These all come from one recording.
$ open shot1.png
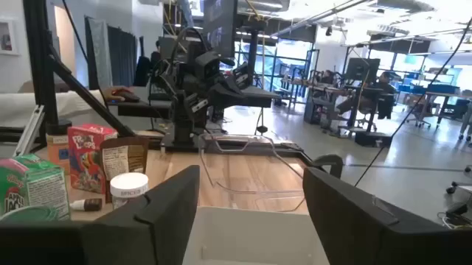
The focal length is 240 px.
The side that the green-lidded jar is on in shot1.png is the left.
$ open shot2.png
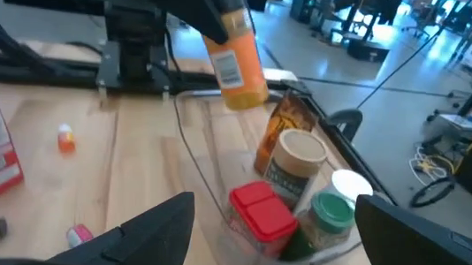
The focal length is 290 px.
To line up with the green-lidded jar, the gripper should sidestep right.
